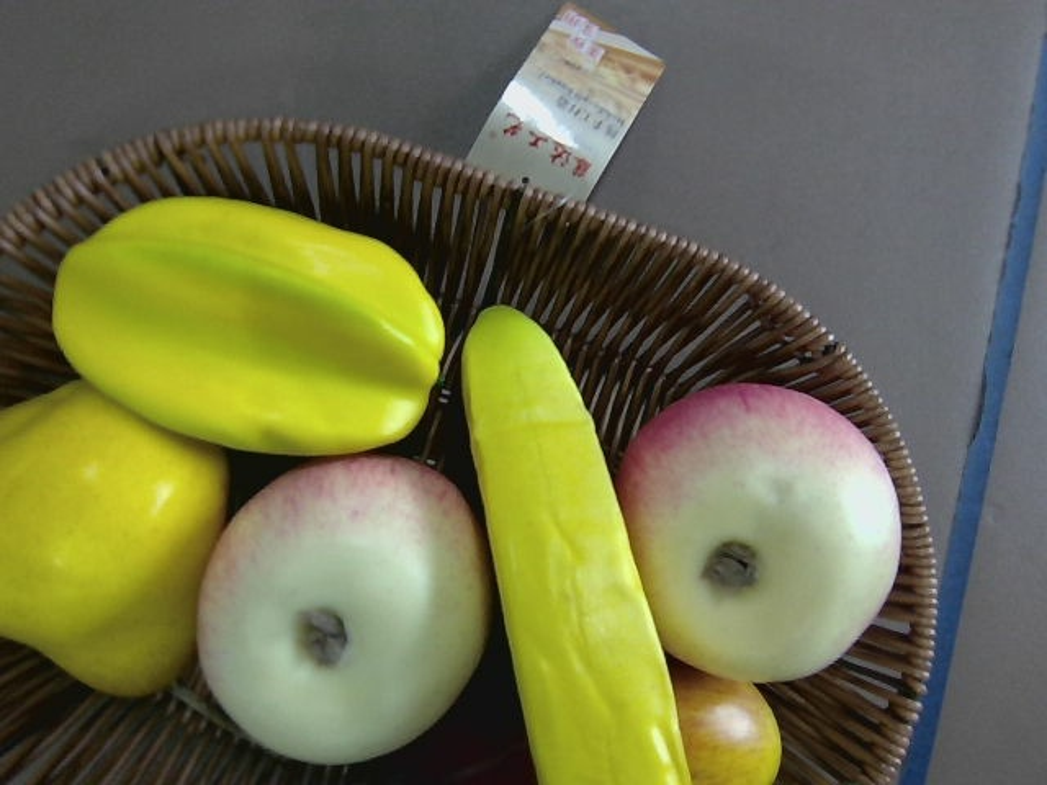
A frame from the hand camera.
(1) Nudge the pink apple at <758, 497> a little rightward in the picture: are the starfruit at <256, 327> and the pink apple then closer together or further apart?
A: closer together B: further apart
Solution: B
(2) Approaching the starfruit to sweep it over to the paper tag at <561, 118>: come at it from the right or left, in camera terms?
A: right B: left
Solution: B
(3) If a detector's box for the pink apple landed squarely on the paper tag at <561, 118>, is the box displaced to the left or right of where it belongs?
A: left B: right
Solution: A
